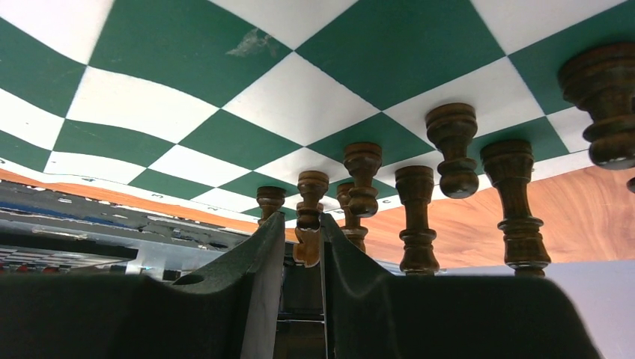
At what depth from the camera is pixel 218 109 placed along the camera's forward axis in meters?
0.10

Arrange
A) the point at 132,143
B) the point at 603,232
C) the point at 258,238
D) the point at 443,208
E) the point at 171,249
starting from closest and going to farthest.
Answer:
the point at 258,238 → the point at 132,143 → the point at 443,208 → the point at 603,232 → the point at 171,249

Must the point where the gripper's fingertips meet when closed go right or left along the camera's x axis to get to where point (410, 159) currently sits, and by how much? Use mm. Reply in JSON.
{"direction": "right", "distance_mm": 47}

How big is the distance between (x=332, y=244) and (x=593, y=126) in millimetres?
72

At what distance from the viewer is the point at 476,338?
0.096 feet

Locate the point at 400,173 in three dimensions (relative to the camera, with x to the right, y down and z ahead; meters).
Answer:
(0.039, -0.002, 0.146)

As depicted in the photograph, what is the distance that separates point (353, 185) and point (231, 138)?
2.65 inches

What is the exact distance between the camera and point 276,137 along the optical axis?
12.2 centimetres

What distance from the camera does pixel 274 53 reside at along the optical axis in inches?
3.14

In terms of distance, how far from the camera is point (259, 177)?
162 mm

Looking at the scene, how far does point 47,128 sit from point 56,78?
0.131 ft

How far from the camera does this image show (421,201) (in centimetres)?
14.1

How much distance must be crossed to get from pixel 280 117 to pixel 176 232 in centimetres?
24.1

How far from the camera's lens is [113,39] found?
0.252 feet

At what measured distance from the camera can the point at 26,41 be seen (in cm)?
7.8

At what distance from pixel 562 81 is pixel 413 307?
0.08 metres

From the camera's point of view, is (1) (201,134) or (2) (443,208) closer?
(1) (201,134)

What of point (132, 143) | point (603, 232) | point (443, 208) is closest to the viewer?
point (132, 143)

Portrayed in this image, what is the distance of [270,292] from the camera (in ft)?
0.34

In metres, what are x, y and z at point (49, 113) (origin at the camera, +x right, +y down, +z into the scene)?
(-0.091, -0.022, 0.110)

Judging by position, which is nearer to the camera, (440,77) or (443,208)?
(440,77)

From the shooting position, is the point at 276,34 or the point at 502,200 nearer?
the point at 276,34

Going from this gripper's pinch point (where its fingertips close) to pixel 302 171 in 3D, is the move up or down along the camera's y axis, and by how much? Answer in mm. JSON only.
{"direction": "up", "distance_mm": 23}

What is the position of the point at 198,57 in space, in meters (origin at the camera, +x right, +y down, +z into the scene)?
(-0.030, -0.031, 0.082)

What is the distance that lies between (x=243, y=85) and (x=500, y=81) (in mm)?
71

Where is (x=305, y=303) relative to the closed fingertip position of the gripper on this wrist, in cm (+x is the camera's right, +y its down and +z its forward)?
(-0.5, 12.6, 22.4)

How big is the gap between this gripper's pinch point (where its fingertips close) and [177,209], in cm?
12.6
